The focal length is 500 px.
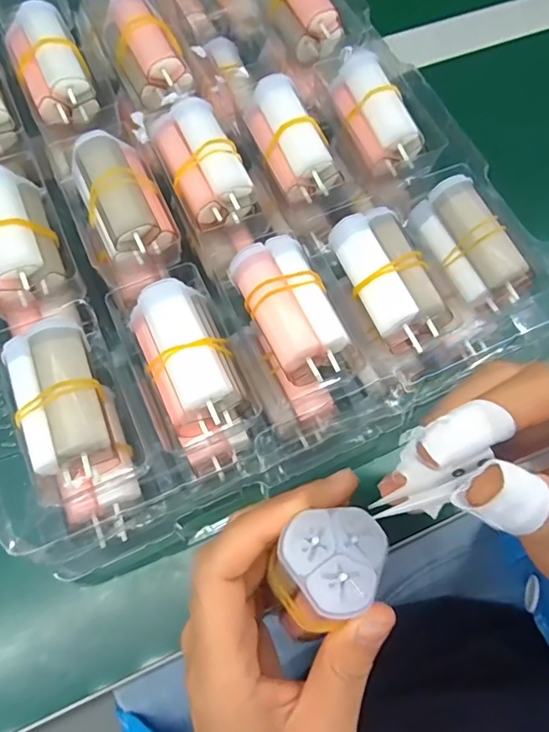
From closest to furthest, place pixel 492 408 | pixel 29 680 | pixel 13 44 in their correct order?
pixel 492 408
pixel 29 680
pixel 13 44

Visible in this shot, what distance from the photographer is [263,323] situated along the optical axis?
22.7 centimetres

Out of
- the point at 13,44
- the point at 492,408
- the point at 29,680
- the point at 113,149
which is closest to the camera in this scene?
the point at 492,408

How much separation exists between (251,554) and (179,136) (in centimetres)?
21.1

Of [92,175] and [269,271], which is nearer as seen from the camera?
[269,271]

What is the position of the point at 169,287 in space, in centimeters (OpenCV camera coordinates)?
(-4.7, -3.5, 22.4)

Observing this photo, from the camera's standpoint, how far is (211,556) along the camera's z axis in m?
0.17

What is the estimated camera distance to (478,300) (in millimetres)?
245

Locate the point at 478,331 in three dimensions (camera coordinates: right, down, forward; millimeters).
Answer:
(110, -19, 267)

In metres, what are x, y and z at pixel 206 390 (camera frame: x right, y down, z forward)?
(-0.029, 0.011, 0.212)

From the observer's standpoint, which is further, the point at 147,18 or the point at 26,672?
the point at 147,18

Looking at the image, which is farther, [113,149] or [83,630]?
[113,149]

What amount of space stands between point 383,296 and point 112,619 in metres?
0.20

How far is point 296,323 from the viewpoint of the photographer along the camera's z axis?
0.22 meters

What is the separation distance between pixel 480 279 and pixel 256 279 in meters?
0.11

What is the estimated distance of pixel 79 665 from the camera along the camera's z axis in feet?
0.74

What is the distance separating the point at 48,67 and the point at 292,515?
0.27m

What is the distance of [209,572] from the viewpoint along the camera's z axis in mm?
165

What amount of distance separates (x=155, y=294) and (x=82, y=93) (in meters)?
0.14

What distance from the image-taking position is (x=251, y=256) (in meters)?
0.23

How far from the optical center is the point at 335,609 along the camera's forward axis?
0.519 ft
